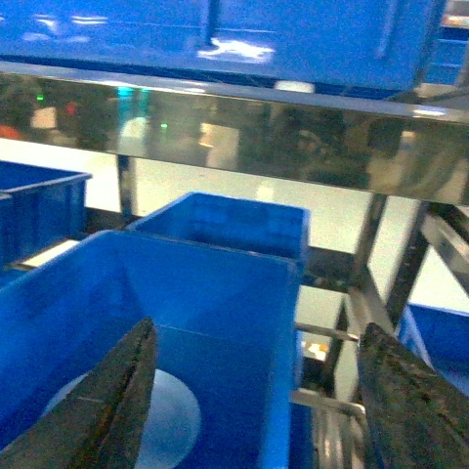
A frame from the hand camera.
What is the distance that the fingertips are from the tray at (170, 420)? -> 44.3 cm, roughly.
